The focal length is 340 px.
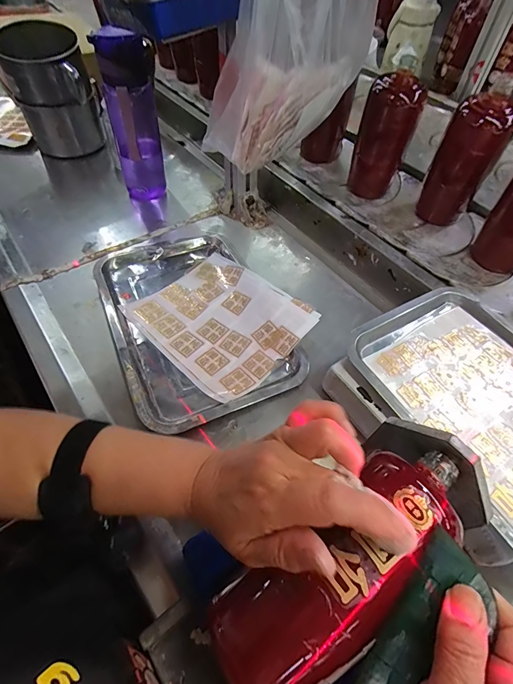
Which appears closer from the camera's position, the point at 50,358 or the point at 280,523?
the point at 280,523

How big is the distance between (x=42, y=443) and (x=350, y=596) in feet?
0.753

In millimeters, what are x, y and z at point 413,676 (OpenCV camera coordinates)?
(86, 183, 188)

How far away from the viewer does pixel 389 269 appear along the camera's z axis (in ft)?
1.671

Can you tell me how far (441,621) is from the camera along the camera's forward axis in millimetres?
189

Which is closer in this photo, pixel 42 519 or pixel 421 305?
pixel 42 519

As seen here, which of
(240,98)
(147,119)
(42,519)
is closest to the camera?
(42,519)

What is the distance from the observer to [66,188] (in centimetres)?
67.7

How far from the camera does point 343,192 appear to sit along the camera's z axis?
2.007ft

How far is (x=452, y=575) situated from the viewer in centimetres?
19.7

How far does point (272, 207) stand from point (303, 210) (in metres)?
0.080

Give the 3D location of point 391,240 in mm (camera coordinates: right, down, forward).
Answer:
(210, -159, 534)

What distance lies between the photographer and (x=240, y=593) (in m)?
0.222

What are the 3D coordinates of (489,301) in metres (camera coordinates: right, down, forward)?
(0.323, -0.056, 0.475)

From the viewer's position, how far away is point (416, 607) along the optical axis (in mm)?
195

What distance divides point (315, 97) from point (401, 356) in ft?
0.974

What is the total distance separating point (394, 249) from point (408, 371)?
0.218 meters

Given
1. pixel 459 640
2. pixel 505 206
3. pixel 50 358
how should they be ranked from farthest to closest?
pixel 505 206 > pixel 50 358 > pixel 459 640

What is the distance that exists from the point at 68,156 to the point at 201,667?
31.68 inches

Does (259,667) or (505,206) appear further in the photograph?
(505,206)

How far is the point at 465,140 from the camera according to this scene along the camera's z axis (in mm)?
471

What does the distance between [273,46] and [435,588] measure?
0.461 m

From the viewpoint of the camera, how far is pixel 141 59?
44.6cm
